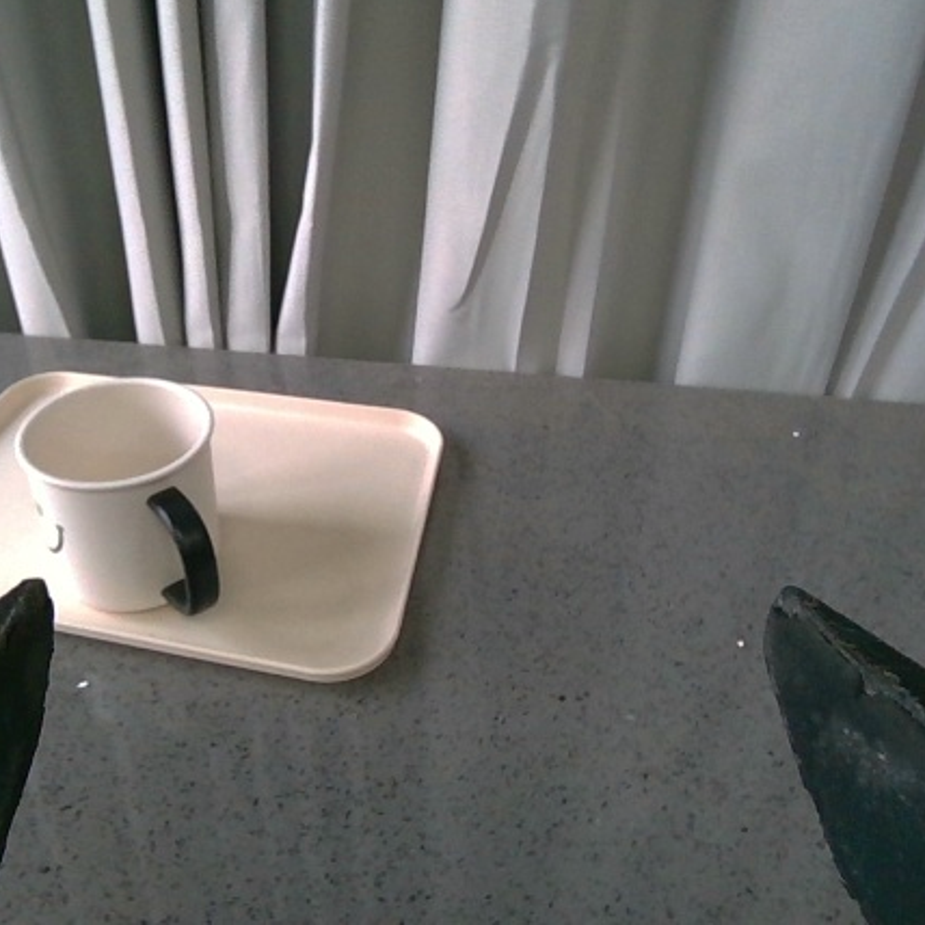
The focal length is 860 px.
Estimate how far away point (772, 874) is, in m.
0.315
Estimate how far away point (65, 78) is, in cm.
60.1
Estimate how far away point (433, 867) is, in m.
0.318
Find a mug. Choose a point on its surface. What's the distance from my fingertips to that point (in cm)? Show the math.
Where the fingertips would meet: at (407, 610), depth ≈ 10.0 cm
Mug: at (115, 461), depth ≈ 45.9 cm
Ahead = object depth − fingertip depth = 45.9 − 10.0 = 35.9 cm
Right of the fingertips ≈ -12.7 cm
Down from the fingertips ≈ 0.1 cm
Straight-line distance = √(ahead² + right² + down²) = √(35.9² + (-12.7)² + 0.1²) = 38.1 cm
